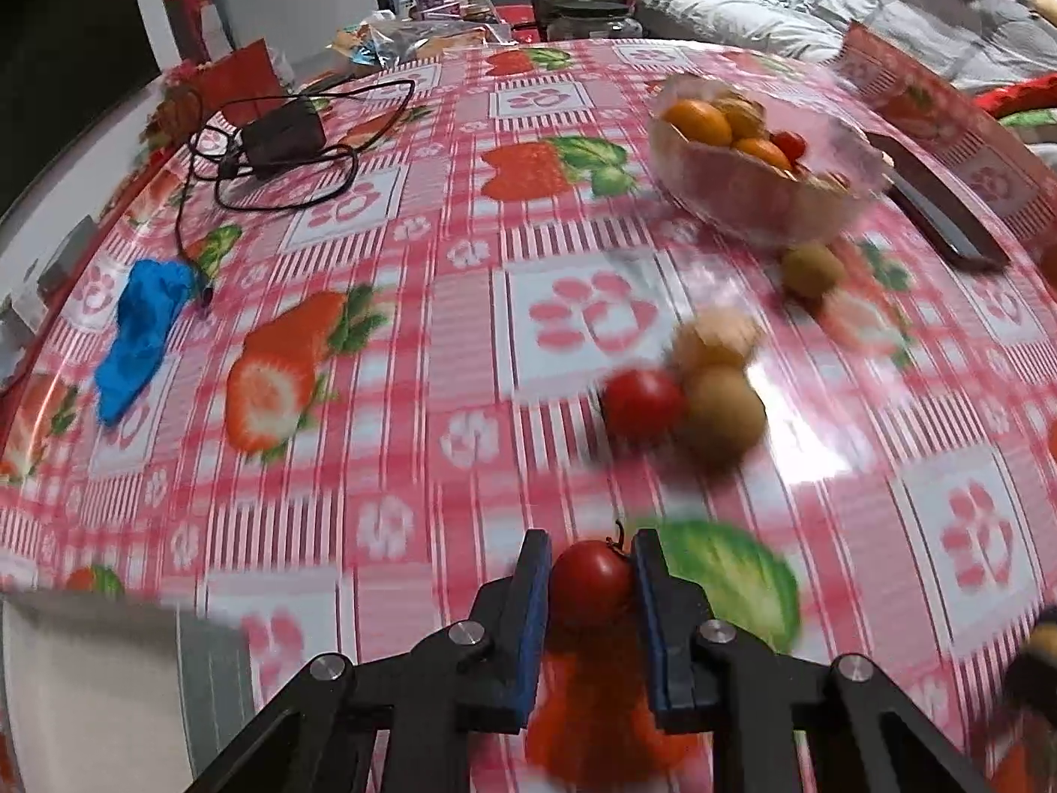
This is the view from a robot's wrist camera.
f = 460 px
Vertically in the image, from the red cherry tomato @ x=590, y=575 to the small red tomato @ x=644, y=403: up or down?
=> Up
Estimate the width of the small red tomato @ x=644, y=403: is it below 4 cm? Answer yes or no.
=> Yes
